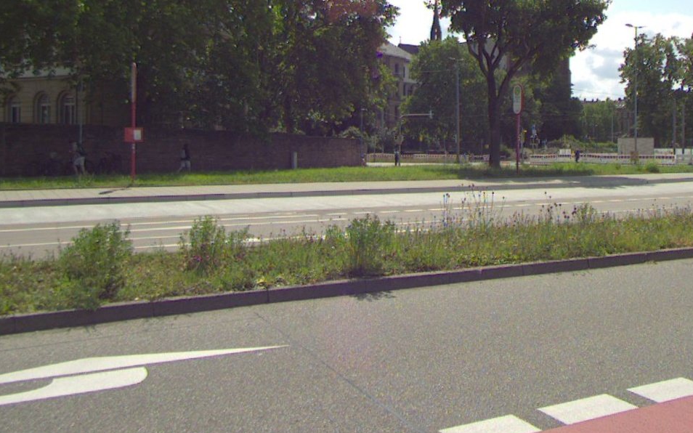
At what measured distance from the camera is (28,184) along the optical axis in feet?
67.0

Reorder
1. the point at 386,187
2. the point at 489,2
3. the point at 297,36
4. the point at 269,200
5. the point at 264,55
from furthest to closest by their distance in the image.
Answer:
the point at 264,55, the point at 297,36, the point at 489,2, the point at 386,187, the point at 269,200

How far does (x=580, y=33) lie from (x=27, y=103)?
3877 centimetres

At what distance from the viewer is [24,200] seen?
17.8 metres

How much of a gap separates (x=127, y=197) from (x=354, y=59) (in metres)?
27.6

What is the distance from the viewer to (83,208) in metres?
16.4

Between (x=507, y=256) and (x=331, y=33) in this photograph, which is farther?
(x=331, y=33)

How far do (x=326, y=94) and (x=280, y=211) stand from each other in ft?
93.9

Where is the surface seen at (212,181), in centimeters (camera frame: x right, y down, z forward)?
(-411, -107, 2217)

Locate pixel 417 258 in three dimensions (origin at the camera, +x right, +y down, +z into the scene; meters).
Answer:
(0.76, 0.42, 7.66)

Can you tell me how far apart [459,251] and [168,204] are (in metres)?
11.0

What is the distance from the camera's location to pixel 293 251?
7.64 m

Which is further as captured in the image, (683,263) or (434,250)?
(683,263)

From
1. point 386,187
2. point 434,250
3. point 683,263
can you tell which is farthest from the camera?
point 386,187

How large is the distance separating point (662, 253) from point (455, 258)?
293 centimetres

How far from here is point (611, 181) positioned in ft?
85.7

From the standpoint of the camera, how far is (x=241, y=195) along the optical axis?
19.9m

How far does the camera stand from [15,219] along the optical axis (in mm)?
14658

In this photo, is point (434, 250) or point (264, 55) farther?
point (264, 55)

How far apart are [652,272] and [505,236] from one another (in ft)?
5.83

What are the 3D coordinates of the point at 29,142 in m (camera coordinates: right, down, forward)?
(-14.04, -3.22, 32.16)

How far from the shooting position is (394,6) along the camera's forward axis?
45.4 meters

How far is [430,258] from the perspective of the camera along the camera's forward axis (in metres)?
7.68
